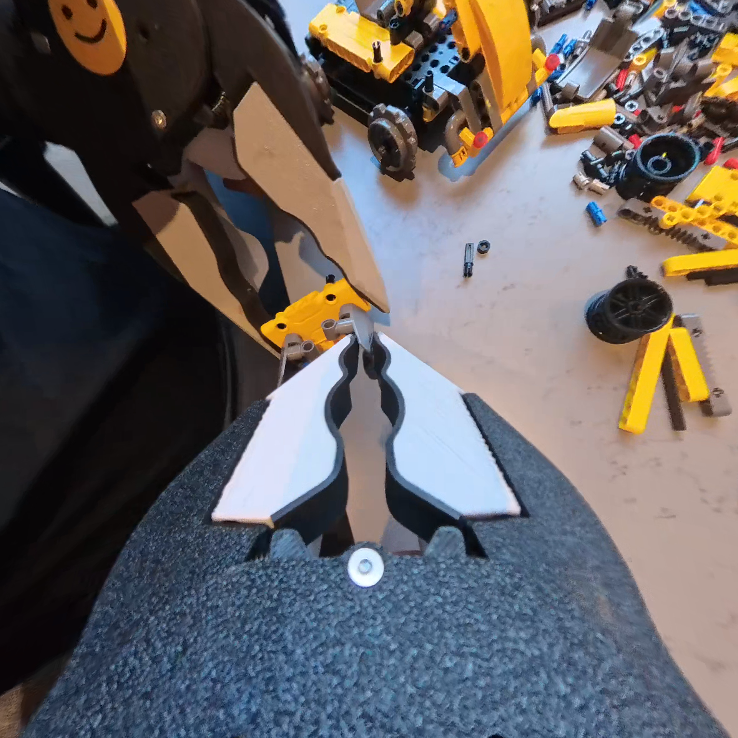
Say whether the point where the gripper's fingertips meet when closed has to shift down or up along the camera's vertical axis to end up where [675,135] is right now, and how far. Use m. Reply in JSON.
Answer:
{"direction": "up", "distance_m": 0.117}

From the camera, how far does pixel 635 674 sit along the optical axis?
0.041 m

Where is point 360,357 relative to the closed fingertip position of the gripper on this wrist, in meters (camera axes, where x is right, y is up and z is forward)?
(-0.005, -0.007, 0.039)

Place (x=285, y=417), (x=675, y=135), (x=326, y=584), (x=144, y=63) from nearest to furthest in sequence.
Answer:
(x=326, y=584) → (x=285, y=417) → (x=144, y=63) → (x=675, y=135)

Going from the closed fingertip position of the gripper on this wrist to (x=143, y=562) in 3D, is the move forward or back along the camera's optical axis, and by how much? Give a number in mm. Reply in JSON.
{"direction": "back", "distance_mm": 97}

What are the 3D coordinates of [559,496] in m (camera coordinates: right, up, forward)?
(0.042, -0.028, 0.068)

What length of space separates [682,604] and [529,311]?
6.43 inches

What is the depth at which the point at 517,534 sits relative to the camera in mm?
61

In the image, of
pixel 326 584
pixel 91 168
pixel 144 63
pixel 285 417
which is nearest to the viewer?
pixel 326 584

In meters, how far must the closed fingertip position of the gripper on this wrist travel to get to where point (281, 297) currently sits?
0.103

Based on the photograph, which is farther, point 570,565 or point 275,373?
point 275,373

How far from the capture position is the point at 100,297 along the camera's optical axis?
21.4 centimetres

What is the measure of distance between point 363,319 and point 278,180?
0.068m

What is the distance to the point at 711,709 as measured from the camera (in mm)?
142

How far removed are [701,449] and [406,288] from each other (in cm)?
18.1

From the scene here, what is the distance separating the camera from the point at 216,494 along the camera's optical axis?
0.220ft

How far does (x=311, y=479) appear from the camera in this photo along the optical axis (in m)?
0.071

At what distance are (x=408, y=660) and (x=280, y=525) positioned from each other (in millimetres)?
32

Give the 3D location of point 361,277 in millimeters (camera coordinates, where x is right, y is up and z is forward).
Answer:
(-4, 43, 146)

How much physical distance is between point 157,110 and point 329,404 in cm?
12.8

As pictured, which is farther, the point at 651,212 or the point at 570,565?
the point at 651,212

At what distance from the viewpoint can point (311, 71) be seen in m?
0.205

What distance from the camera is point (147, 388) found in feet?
0.737

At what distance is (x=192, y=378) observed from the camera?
0.258 metres

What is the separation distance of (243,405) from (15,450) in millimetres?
143

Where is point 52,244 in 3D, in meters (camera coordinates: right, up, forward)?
(-0.212, 0.083, 0.207)

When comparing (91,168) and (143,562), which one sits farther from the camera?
(91,168)
